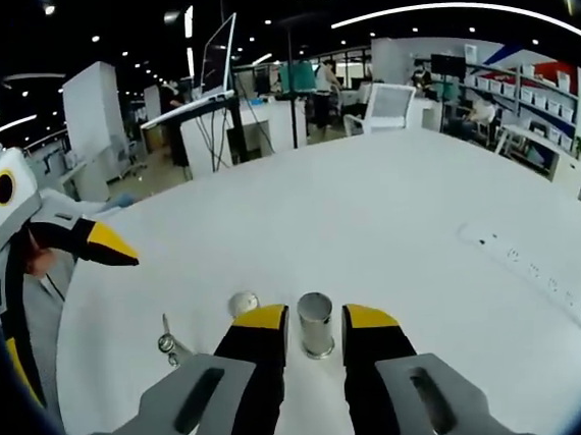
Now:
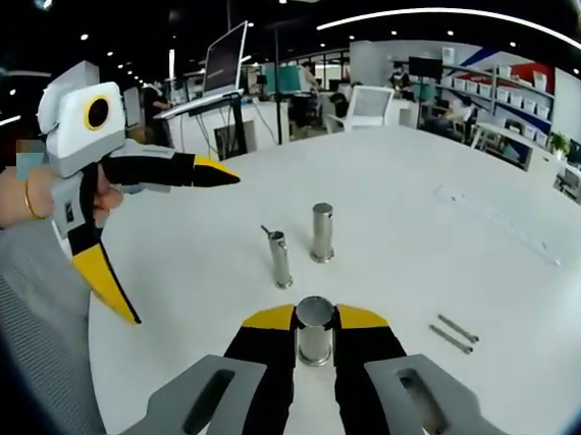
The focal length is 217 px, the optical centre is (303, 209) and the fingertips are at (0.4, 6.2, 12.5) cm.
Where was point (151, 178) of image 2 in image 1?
[63, 246]
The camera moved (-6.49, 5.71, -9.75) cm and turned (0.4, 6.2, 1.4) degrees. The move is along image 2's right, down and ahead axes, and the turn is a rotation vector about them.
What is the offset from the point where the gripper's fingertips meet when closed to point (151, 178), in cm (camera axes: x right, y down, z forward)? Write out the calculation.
In image 1: (63, 246)
Lens distortion: too large to triangulate
Estimated depth ≈ 16.3 cm
Right of the camera ≈ -14.2 cm
Down from the camera ≈ -2.9 cm
From the fingertips = (right, down, depth) - fingertips = (-14.2, -2.9, 16.3) - (0.4, 6.2, 12.5) = (-14.6, -9.1, 3.8) cm
Between the fingers? no
